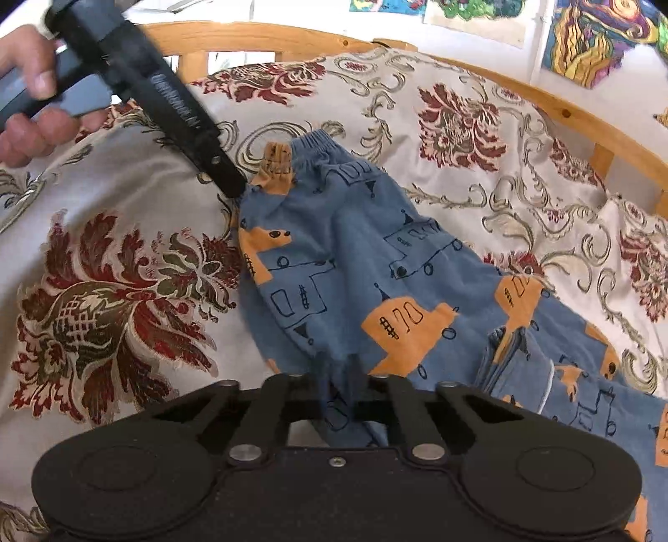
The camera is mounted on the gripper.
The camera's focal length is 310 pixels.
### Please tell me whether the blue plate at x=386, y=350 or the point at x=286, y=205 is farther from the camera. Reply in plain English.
I can't spot any blue plate.

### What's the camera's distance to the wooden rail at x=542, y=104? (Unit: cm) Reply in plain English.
It's roughly 45.8 centimeters from the lens.

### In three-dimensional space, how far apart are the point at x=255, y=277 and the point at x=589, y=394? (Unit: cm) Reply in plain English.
Somewhere around 23.8 centimeters.

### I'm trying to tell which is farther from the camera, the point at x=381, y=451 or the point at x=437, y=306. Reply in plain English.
I think the point at x=437, y=306.

